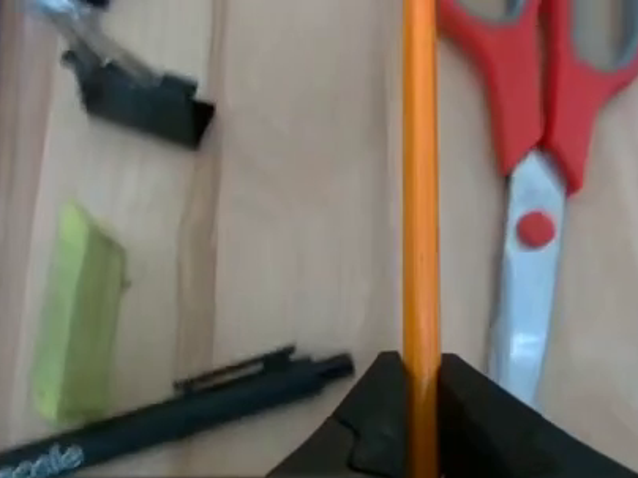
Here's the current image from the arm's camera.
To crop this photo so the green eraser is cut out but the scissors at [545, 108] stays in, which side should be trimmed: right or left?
left
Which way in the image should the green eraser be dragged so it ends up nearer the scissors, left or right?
right
